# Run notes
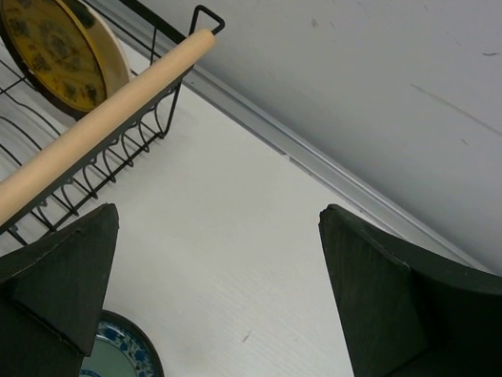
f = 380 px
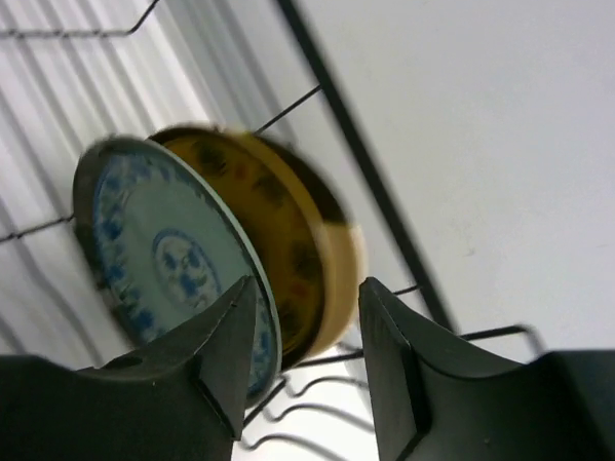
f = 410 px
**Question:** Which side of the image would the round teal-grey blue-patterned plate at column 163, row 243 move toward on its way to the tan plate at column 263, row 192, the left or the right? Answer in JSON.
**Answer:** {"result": "right"}

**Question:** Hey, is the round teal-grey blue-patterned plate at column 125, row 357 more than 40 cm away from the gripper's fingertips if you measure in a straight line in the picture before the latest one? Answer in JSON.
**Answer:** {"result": false}

